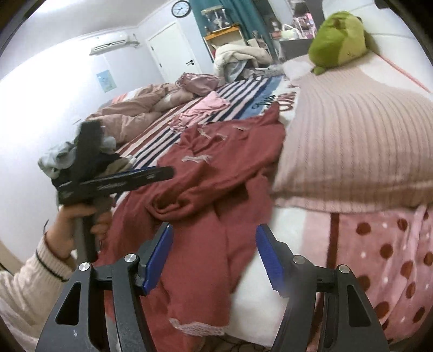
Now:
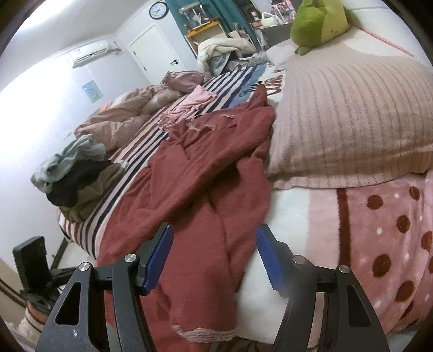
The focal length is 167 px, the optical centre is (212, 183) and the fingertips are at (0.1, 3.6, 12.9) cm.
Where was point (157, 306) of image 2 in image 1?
[156, 300]
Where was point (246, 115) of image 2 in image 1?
[257, 131]
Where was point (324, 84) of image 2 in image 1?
[334, 114]
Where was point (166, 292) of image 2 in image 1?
[166, 288]
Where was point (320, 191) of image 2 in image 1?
[315, 213]
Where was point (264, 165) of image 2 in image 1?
[269, 183]
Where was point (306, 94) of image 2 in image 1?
[316, 121]
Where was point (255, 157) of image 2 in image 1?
[261, 175]
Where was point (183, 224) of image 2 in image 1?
[186, 227]
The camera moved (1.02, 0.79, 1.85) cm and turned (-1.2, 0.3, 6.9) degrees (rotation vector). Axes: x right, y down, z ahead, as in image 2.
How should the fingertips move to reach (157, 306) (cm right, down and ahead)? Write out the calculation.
Match in image 1: (156, 300)
Lens distortion: too large to triangulate
Depth ~ 13.9 cm
Right of the camera ~ -6.1 cm
Down from the camera ~ 13.4 cm
From the fingertips = (right, down, depth) - fingertips = (-6.1, 13.4, 13.9) - (0.1, 3.6, 12.9) = (-6.2, 9.8, 1.0) cm
Between the fingers? no
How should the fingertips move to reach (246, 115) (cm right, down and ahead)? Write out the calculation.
Match in image 1: (257, 131)
Lens distortion: small
Corrected for the turn = (257, 131) rotated by (1.2, -0.3, -6.9) degrees = (250, 122)
Disparity in y = 122 - 115 = 7 px, too small to triangulate
Depth ~ 29.8 cm
Right of the camera ~ 6.5 cm
Down from the camera ~ -13.1 cm
From the fingertips = (right, down, depth) - fingertips = (6.5, -13.1, 29.8) - (0.1, 3.6, 12.9) = (6.4, -16.7, 16.9) cm
Between the fingers? no
